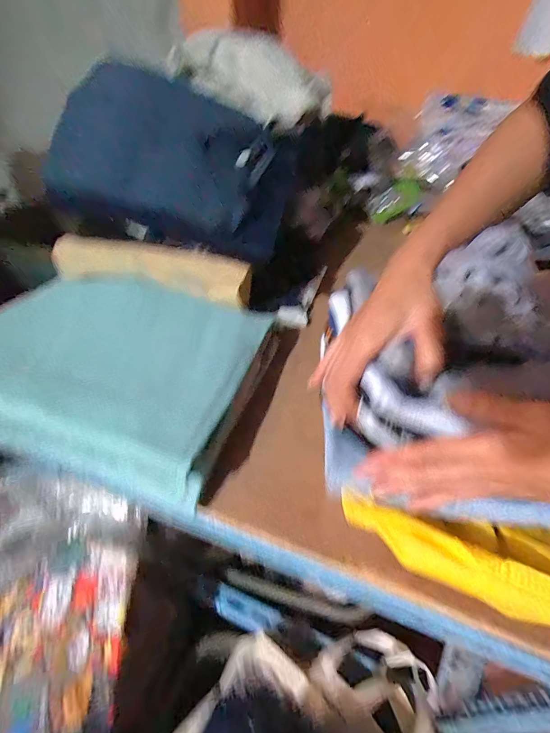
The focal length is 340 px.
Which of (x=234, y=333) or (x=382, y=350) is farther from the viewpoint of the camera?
(x=234, y=333)

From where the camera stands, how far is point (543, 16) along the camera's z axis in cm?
82.5

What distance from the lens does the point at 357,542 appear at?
306mm

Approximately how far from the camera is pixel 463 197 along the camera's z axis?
0.314m

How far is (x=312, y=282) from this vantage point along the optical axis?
617 mm

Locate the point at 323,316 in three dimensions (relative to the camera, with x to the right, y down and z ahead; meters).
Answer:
(0.130, -0.135, 0.905)

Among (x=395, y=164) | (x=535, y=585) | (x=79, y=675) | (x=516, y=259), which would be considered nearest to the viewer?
(x=535, y=585)

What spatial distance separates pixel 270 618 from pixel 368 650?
17.5cm

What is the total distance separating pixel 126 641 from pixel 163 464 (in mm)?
334

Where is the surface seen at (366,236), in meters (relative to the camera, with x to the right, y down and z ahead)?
(0.246, -0.351, 0.912)

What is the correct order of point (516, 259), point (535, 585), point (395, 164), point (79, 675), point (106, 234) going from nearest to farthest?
point (535, 585)
point (516, 259)
point (79, 675)
point (106, 234)
point (395, 164)

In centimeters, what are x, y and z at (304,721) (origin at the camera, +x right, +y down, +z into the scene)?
(3.9, 46.3, 44.1)

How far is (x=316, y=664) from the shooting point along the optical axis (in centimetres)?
52.3

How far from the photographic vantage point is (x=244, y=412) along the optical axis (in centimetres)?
44.1

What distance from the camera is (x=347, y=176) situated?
2.679ft

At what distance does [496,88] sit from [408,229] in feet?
2.020

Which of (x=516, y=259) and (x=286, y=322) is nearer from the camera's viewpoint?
(x=516, y=259)

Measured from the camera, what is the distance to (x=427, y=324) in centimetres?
26.0

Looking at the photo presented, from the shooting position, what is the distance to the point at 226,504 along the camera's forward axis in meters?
0.340

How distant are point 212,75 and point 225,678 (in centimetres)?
98.9

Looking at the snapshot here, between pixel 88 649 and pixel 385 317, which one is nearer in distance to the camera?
pixel 385 317

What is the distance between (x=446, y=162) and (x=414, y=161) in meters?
0.106

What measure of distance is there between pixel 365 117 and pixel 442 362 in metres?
0.972
